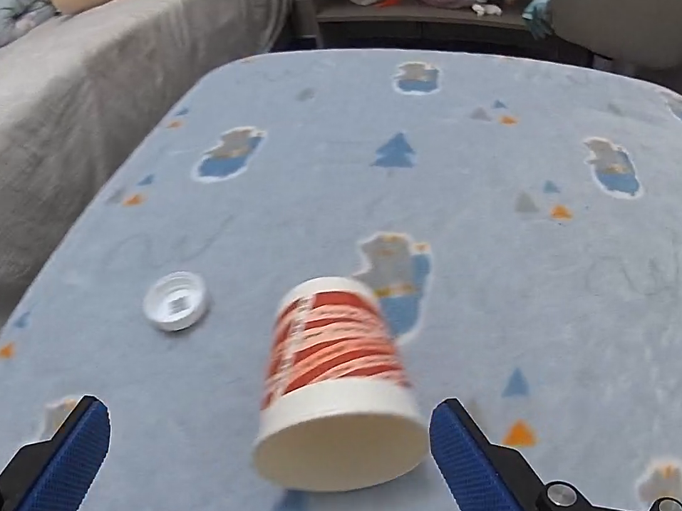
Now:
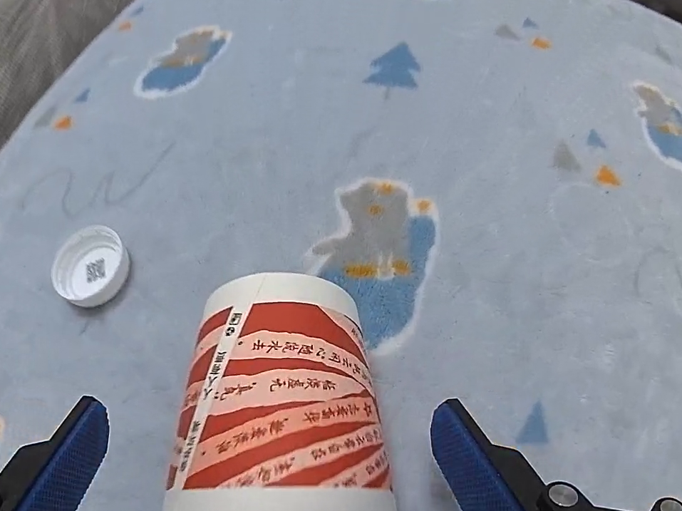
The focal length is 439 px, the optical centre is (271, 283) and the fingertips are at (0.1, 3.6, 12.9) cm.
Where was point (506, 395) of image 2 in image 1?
[492, 364]
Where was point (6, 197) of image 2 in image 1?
[89, 256]
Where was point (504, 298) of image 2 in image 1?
[485, 302]
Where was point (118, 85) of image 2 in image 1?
[178, 172]
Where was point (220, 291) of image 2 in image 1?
[282, 313]
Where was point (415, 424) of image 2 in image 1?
[428, 388]
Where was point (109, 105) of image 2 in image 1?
[172, 187]
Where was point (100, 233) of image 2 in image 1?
[183, 277]
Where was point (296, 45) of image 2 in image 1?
[319, 139]
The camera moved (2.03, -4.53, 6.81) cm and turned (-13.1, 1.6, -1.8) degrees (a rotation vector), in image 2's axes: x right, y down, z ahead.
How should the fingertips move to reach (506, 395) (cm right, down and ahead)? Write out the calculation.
In image 1: (492, 364)
Lens distortion: large, but it has little effect on this depth
With the camera's turn undone = (492, 364) rotated by (13.1, -1.6, 1.8) degrees = (472, 269)
Shift in y = 269 − 395 = -126 px
Pixels from centre = 269 − 283 = -14 px
Depth = (focal length × move down − pixels from centre × move ahead) / shift = (439 × (-4.53) − (-14) × 6.81) / (-126) = (-1988.67 − (-95.34)) / (-126) = -1893.33 / (-126) = 15.0 cm
Right of the camera ≈ 9.2 cm
Down from the camera ≈ 4.4 cm
Offset = (right, down, depth) − fingertips = (9.2, 4.4, 15.0) − (0.1, 3.6, 12.9) = (9.1, 0.8, 2.1) cm
Would closing now pinch that exact spot? no
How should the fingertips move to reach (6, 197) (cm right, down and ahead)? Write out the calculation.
In image 1: (89, 256)
Lens distortion: too large to triangulate
Estimated depth ≈ 25.0 cm
Right of the camera ≈ -17.6 cm
Down from the camera ≈ -5.7 cm
Offset = (right, down, depth) − fingertips = (-17.6, -5.7, 25.0) − (0.1, 3.6, 12.9) = (-17.7, -9.3, 12.1) cm
Would closing now pinch that exact spot? no
